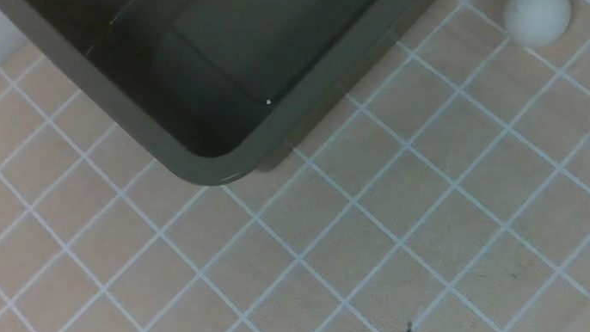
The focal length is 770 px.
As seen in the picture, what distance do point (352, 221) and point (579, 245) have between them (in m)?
0.132

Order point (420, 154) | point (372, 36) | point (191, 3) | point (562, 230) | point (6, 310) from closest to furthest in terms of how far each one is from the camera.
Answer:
1. point (372, 36)
2. point (562, 230)
3. point (420, 154)
4. point (6, 310)
5. point (191, 3)

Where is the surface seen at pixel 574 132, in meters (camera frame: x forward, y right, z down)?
(0.446, 0.164, -0.020)

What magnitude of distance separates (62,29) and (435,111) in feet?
0.731

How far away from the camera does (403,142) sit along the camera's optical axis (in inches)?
18.56

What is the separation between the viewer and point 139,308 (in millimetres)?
480

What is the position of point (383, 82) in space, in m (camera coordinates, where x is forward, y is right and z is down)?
(0.490, 0.056, -0.053)

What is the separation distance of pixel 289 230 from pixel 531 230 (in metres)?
0.144

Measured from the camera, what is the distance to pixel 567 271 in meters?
0.419

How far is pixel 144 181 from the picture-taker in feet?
1.671

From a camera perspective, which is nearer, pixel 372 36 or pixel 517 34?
pixel 372 36

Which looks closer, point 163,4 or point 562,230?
point 562,230

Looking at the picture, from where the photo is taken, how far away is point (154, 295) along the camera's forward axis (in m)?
0.480

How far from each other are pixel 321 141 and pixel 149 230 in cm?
12.1

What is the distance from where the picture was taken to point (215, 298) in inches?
18.46

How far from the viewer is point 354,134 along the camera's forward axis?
0.482 metres

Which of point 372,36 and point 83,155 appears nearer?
point 372,36

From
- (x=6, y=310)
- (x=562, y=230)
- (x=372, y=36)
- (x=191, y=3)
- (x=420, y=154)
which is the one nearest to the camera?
(x=372, y=36)

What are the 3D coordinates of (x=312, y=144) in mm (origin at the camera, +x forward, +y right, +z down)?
(487, 11, -14)

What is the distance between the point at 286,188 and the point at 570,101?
0.590ft

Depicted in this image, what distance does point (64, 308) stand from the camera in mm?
493

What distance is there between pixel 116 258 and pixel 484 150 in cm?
23.6

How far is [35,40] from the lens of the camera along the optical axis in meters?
0.453
